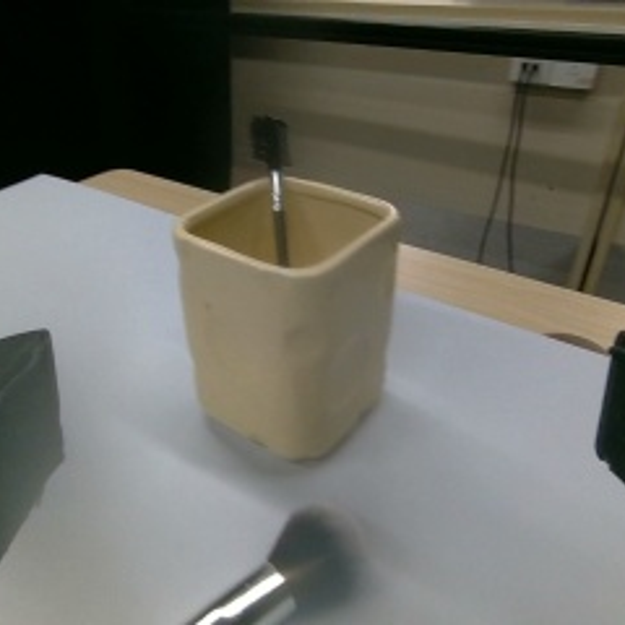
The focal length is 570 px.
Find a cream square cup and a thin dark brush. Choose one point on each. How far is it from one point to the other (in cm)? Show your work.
Cream square cup: at (287, 319), depth ≈ 21.8 cm
Thin dark brush: at (274, 194), depth ≈ 28.3 cm
Gap in the image plane ≈ 6.2 cm
Depth gap = 28.3 - 21.8 = 6.5 cm
Distance = sqrt(gap in the image plane^2 + depth gap^2) = sqrt(6.2^2 + 6.5^2) = 9.0 cm
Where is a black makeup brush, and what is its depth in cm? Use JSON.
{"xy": [269, 584], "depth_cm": 20.2}
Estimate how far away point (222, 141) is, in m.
1.38
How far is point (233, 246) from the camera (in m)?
0.28
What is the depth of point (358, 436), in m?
0.28
